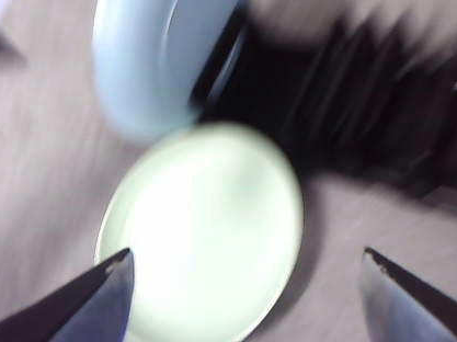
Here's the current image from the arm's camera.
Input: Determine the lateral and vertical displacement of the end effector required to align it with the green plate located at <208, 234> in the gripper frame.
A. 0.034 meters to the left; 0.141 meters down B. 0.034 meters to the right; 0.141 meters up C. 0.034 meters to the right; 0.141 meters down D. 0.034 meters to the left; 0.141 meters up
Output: A
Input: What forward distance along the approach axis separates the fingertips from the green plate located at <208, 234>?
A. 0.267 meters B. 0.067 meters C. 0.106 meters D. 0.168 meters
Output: A
